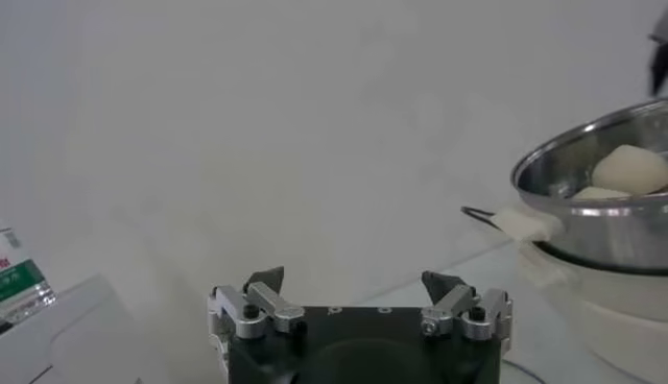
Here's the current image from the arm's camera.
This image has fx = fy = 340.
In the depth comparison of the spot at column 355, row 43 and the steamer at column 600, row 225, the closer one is the steamer at column 600, row 225.
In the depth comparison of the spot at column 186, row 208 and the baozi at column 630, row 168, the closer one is the baozi at column 630, row 168.
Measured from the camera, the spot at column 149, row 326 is 77.3 cm away.
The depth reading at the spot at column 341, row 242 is 71.9 cm.
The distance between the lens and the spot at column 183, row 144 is 67.3 cm.
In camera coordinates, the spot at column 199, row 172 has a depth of 68.6 cm.
